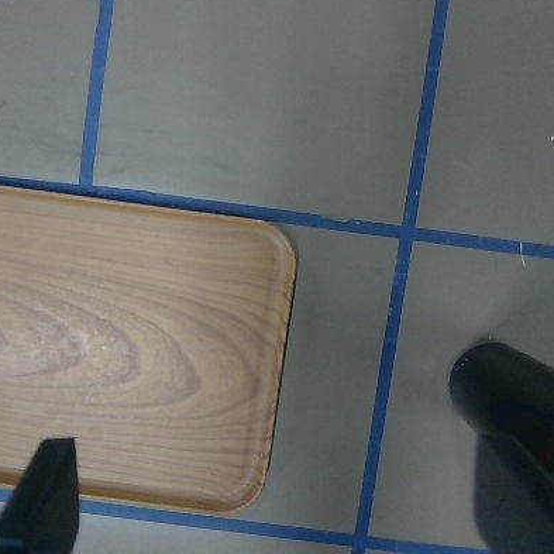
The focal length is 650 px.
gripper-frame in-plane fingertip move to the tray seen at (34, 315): Left 152 millimetres; down 50 millimetres
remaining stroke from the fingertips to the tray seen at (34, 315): 325 millimetres
